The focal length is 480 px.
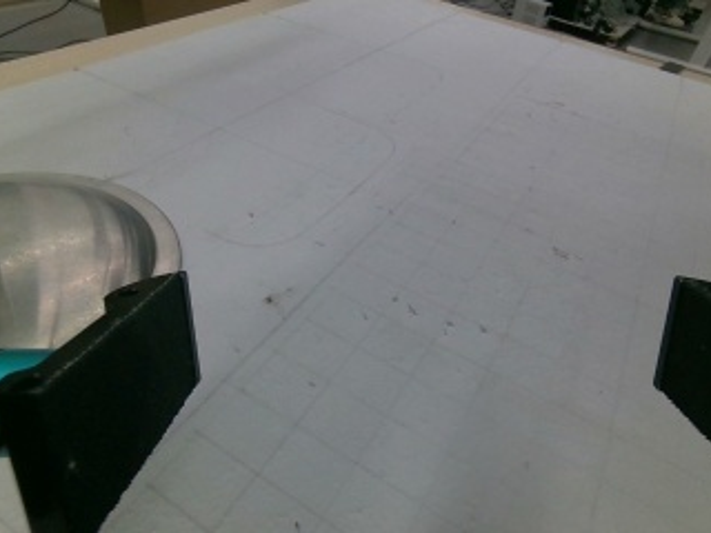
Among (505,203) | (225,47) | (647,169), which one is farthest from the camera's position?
(225,47)

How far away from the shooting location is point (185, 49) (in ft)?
1.34

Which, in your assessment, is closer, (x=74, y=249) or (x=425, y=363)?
(x=425, y=363)

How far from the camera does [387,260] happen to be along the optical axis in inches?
8.95

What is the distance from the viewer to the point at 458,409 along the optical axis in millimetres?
169

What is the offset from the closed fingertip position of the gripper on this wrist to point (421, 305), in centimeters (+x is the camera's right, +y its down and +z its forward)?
(1.3, 0.9, 9.4)

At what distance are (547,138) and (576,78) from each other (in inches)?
6.59

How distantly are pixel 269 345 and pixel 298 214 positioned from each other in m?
0.09

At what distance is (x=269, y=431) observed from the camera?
0.16 meters

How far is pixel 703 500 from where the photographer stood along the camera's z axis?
0.496ft

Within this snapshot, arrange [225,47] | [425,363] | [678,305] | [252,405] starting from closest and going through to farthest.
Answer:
[678,305], [252,405], [425,363], [225,47]

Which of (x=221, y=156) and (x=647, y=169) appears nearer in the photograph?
(x=221, y=156)

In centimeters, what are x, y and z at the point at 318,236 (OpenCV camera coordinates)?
(-1.8, -1.5, 23.6)

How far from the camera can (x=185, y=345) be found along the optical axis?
95 millimetres

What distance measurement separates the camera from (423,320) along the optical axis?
20.0 centimetres

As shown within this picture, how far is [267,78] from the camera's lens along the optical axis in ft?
1.25

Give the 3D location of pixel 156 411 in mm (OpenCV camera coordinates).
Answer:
(-34, 25, 84)

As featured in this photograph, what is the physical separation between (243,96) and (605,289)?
272 millimetres

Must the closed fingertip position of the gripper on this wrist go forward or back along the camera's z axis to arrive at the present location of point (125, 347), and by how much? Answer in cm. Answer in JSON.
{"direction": "back", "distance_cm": 3.7}

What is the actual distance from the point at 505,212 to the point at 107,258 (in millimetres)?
202

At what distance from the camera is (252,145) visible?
298 millimetres

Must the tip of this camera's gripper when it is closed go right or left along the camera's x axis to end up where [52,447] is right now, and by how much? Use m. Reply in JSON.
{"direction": "left", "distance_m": 0.052}

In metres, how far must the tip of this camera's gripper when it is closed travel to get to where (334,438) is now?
0.07

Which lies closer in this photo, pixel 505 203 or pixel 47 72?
pixel 505 203

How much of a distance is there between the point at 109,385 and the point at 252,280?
0.14 metres

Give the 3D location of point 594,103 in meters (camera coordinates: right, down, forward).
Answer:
(0.217, -0.148, 0.426)
